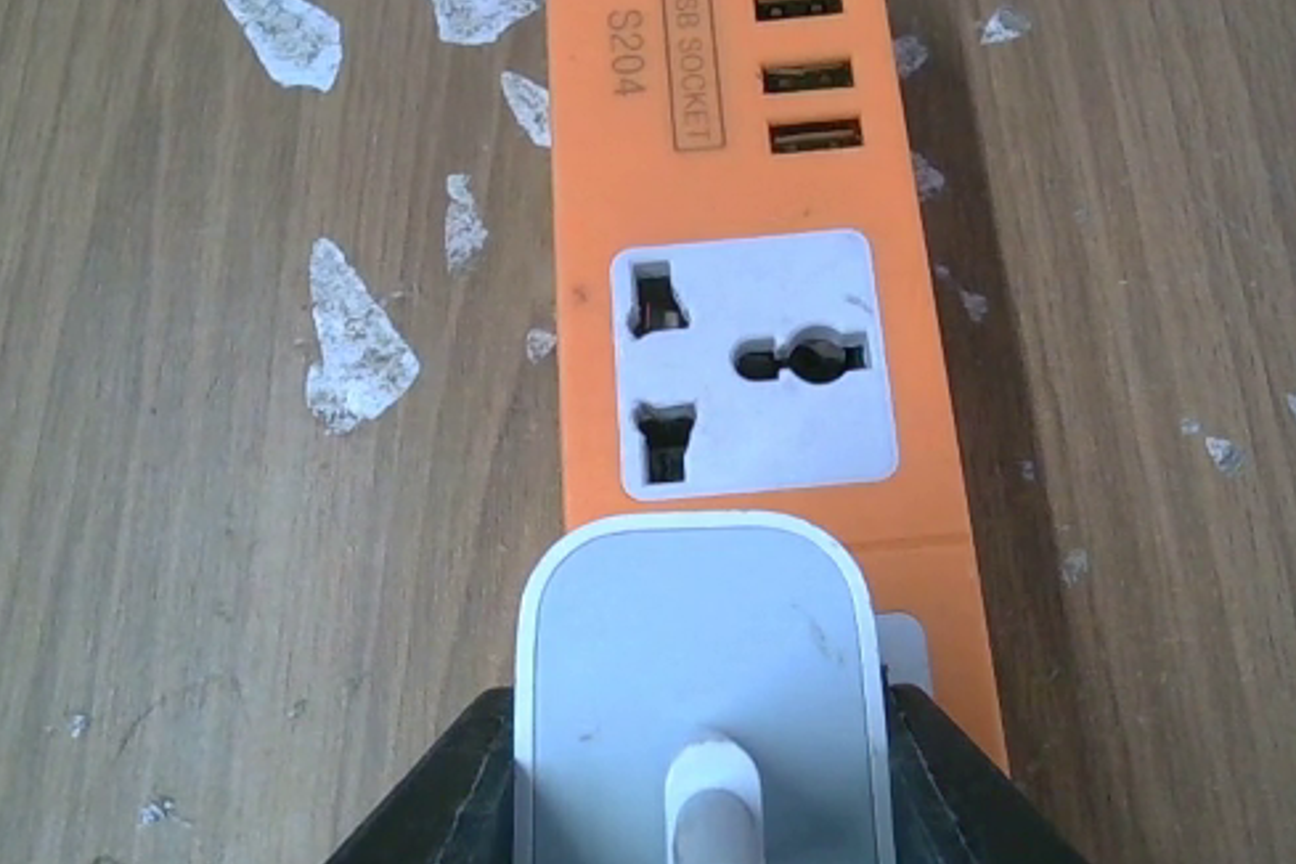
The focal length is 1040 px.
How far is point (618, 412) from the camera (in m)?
0.128
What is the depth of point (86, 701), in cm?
15.0
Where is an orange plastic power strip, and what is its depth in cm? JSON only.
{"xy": [727, 96], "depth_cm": 14.2}
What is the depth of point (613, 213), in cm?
13.8
